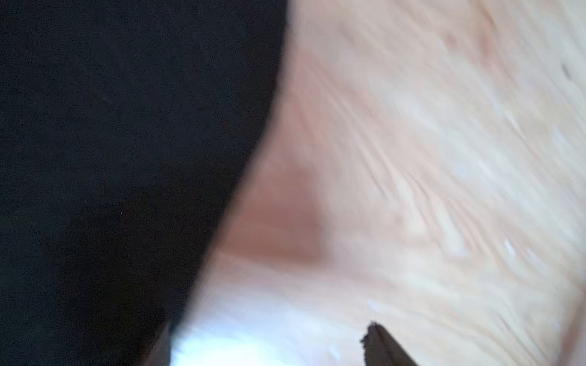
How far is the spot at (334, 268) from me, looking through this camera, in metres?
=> Approximately 0.116 m.
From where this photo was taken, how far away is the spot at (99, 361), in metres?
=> 0.086 m.
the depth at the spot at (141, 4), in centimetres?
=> 7.6 cm or so.
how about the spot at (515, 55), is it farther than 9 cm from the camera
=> yep
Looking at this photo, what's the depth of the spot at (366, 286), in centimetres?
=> Looks like 12.4 cm.
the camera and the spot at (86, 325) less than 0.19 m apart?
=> yep
